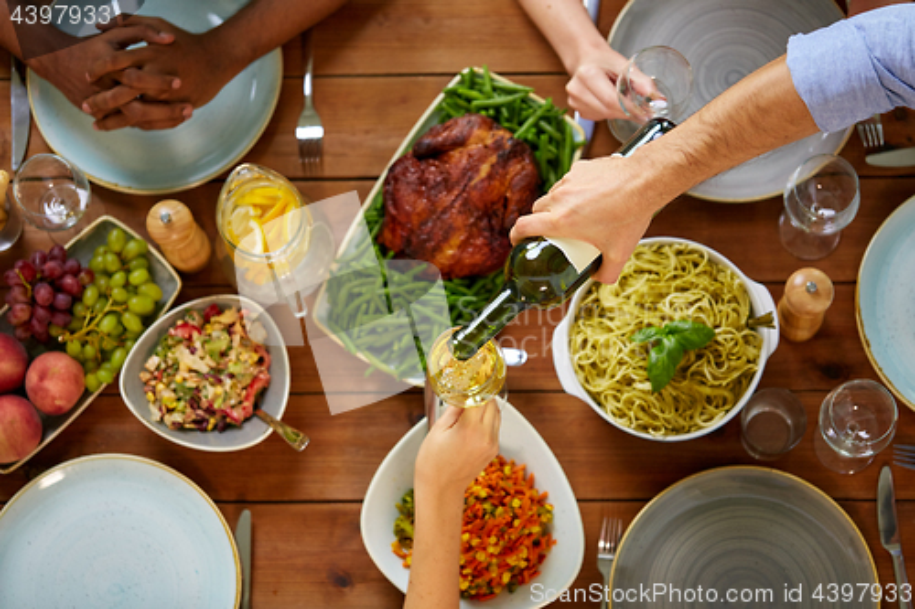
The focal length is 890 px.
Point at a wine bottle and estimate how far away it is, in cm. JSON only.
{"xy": [542, 271], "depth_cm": 76.2}
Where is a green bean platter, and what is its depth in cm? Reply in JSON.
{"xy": [414, 289], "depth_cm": 93.6}
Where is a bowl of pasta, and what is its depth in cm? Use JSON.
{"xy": [643, 342], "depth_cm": 92.2}
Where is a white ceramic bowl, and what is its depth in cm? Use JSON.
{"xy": [758, 308], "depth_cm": 89.9}
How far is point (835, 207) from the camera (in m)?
0.93
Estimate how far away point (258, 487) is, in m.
0.96
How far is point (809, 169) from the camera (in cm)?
92.2
